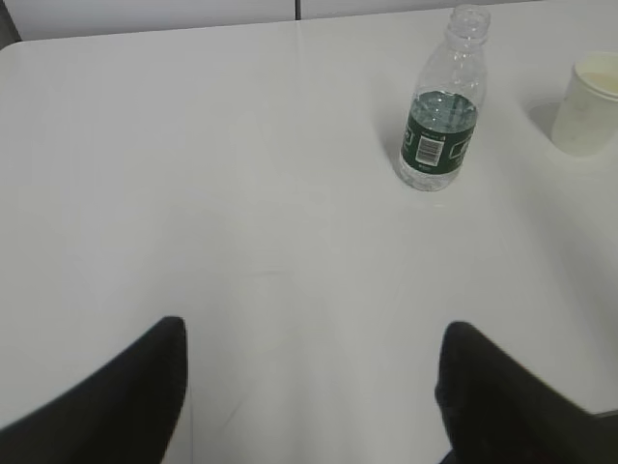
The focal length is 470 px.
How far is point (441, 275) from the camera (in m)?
0.401
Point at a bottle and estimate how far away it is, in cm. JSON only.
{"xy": [441, 110], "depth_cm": 39.3}
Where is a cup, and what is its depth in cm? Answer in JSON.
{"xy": [588, 101], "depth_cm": 44.9}
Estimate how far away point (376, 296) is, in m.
0.389
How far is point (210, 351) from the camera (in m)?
0.362
